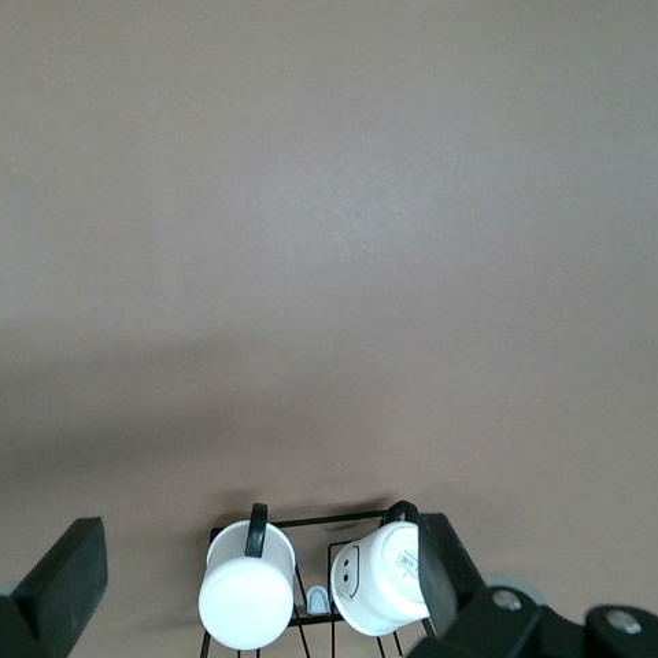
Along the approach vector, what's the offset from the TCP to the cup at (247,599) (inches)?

11.6 inches

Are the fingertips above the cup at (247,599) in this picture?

yes

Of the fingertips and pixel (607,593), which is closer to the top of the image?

the fingertips

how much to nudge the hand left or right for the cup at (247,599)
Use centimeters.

3.3 centimeters left

